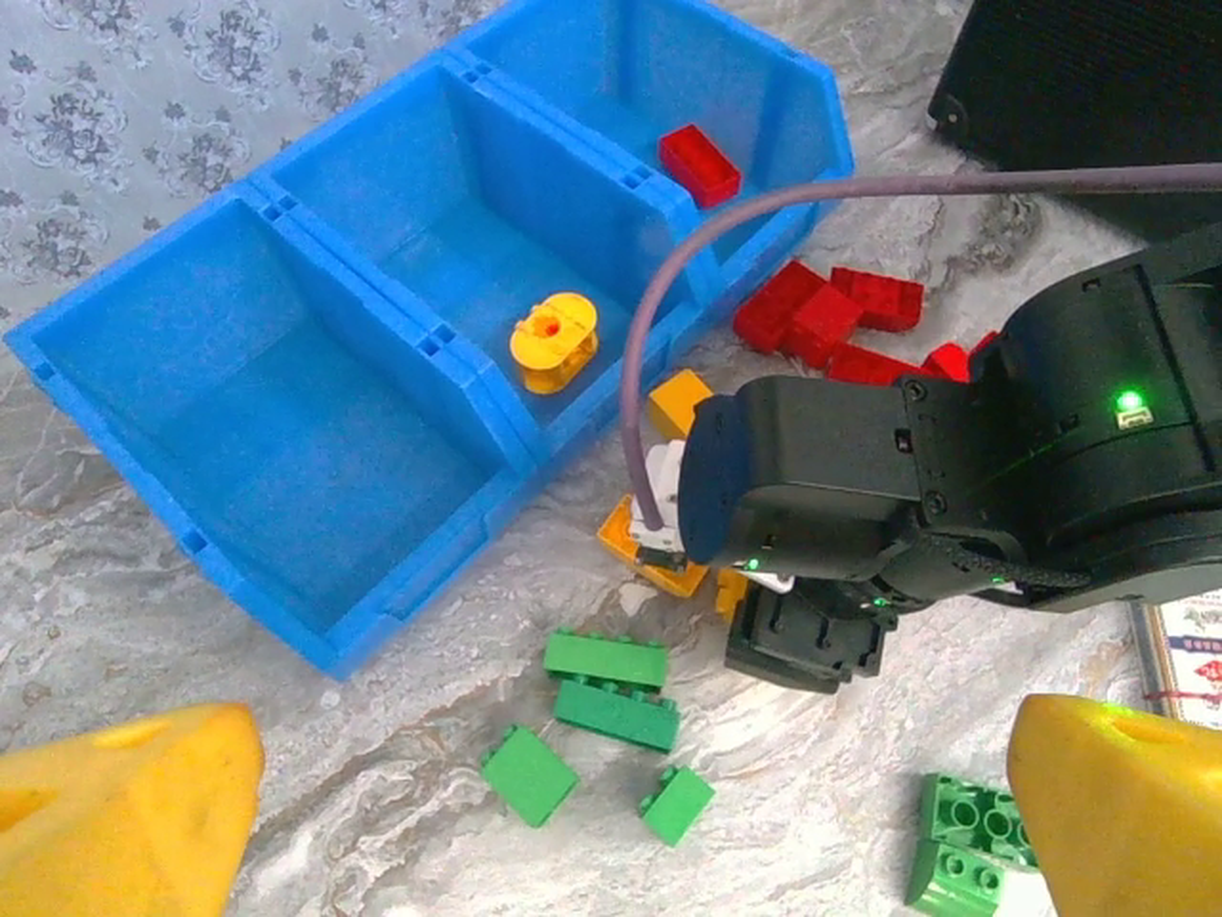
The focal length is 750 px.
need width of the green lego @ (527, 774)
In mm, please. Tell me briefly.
The width across the green lego @ (527, 774) works out to 40 millimeters.
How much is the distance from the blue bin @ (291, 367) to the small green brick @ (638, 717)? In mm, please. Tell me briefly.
Straight-line distance, the blue bin @ (291, 367) to the small green brick @ (638, 717): 326 millimeters.
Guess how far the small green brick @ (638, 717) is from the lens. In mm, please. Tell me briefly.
Along the camera's viewing axis, the small green brick @ (638, 717) is 380 millimeters out.
